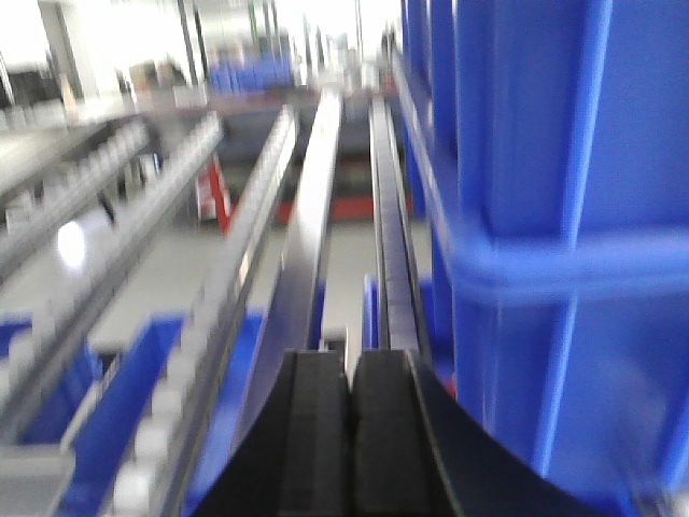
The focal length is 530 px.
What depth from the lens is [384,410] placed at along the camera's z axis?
0.304ft

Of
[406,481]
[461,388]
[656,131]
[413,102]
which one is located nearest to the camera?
[406,481]

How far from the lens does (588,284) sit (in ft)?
0.712

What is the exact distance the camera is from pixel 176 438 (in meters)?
0.372

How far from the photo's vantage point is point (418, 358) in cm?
11.1

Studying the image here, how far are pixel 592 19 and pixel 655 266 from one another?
9.8 centimetres

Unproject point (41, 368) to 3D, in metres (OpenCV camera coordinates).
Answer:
(-0.270, 0.114, 0.477)

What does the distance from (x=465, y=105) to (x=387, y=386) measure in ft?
0.581

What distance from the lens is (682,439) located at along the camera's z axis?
0.273 metres

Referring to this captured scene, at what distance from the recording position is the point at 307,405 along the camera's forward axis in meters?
0.093

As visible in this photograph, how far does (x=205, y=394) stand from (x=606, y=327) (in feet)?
1.003

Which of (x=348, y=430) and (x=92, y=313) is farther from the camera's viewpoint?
(x=92, y=313)

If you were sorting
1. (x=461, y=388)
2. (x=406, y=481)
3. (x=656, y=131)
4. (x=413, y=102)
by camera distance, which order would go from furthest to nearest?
(x=413, y=102)
(x=461, y=388)
(x=656, y=131)
(x=406, y=481)

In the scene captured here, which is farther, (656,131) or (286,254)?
(286,254)

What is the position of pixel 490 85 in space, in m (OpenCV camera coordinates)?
(0.061, -0.065, 0.224)

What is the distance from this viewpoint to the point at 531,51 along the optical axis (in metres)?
0.204

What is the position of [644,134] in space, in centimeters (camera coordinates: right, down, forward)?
(11.9, -4.2, 21.3)

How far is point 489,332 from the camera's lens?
0.829ft

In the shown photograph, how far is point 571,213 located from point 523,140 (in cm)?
3.6

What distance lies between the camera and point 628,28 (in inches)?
7.53

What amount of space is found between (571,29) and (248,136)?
1.036 metres

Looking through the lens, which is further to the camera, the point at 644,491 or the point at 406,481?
the point at 644,491

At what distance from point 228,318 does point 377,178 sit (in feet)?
1.008
